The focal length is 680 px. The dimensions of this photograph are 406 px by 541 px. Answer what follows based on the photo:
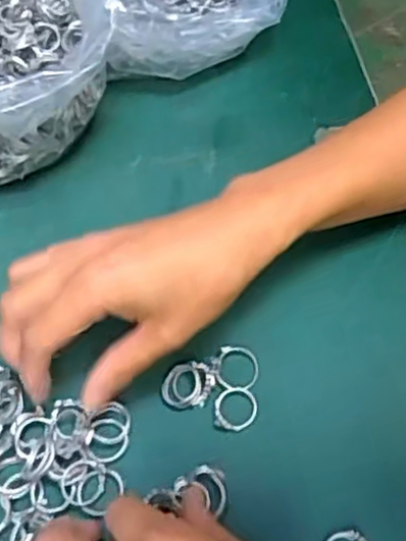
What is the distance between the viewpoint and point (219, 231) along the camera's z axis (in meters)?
0.317

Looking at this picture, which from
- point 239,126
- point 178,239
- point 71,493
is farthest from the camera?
point 239,126

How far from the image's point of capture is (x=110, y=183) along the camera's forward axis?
444mm

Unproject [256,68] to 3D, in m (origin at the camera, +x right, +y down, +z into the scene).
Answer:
(0.039, -0.149, 0.486)

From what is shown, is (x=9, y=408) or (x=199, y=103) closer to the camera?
(x=9, y=408)

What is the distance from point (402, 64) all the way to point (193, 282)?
1265mm

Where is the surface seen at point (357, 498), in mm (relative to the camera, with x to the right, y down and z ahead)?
(78, 113, 346)

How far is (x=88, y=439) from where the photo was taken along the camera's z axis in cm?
35.6

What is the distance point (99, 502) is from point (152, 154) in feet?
0.708

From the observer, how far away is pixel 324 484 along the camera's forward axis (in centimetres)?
35.0

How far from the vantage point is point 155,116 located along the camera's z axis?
471 millimetres

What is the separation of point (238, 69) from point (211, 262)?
222 millimetres

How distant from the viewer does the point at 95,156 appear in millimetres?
455

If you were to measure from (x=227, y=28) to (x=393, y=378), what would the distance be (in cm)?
25.5

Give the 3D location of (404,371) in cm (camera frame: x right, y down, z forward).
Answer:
(11.3, 5.6, 37.9)

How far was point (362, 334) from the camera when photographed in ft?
1.277

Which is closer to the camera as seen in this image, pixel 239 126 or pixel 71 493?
pixel 71 493

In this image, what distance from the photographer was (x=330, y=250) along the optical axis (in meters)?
0.412

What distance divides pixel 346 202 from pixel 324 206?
1.5cm

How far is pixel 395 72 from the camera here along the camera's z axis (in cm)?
139.7

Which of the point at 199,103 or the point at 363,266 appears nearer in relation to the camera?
the point at 363,266

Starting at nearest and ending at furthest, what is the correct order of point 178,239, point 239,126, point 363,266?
point 178,239
point 363,266
point 239,126

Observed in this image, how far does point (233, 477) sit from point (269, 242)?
12.0cm
